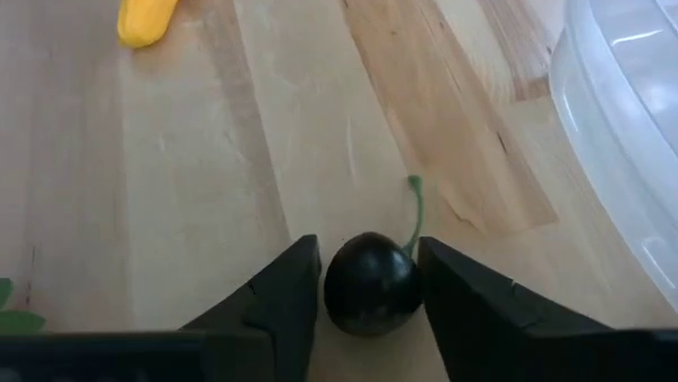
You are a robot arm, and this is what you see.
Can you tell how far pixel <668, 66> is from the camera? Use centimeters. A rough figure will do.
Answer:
15 cm
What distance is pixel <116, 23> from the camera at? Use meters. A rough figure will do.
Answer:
0.14 m
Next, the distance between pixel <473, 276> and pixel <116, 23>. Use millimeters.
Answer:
156 mm
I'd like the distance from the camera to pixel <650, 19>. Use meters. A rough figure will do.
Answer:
0.16 m
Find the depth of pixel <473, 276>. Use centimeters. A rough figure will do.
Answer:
8 cm
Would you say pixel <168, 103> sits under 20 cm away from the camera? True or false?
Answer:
true
